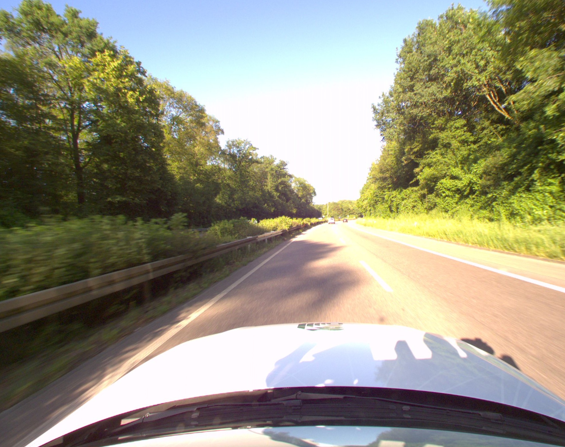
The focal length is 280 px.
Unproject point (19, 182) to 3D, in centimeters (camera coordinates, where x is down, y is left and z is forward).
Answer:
(-337, 2133, 2572)

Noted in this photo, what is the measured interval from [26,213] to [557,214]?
120ft

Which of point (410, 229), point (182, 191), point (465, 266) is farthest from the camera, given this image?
point (182, 191)

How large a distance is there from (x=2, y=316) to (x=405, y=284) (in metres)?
6.23

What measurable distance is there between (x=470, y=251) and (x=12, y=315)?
13714mm

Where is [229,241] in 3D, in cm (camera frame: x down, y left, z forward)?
(71, 201, 1129)

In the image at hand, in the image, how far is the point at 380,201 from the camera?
6029 cm

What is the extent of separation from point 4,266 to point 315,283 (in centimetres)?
500

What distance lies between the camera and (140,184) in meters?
31.4

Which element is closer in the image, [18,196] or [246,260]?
[246,260]

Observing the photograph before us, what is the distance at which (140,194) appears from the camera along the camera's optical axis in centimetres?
3098

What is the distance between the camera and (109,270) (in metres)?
4.62

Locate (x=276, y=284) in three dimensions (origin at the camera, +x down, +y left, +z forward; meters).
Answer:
(1.40, 0.09, 6.61)

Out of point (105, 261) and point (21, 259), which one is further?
point (105, 261)

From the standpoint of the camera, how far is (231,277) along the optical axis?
762 cm

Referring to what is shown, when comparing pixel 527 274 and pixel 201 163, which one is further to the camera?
pixel 201 163

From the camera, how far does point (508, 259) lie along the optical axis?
8892mm

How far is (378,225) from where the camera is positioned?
40.8 m

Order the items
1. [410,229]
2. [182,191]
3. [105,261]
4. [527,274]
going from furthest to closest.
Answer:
[182,191] > [410,229] > [527,274] > [105,261]

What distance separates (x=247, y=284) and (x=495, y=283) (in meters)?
5.71

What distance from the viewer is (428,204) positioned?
30437 mm

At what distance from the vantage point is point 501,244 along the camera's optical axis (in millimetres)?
11569

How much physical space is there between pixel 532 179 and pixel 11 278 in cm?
2026
